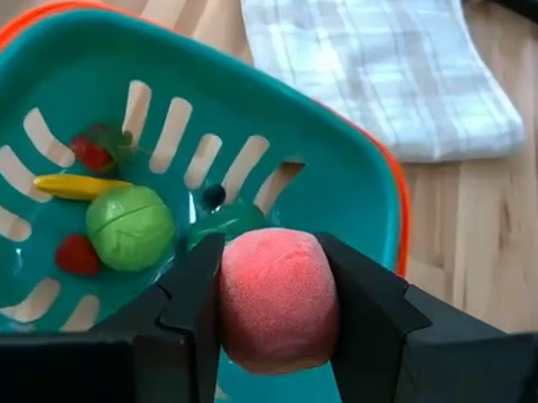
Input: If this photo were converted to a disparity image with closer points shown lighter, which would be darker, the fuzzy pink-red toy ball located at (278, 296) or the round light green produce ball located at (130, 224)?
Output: the round light green produce ball
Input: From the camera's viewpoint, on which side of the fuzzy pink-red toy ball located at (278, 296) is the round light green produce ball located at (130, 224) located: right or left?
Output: left
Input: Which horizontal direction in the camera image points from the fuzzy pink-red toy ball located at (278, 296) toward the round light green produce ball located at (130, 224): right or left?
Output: left
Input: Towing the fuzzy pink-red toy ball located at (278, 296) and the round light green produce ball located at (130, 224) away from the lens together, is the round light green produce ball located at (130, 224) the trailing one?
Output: no
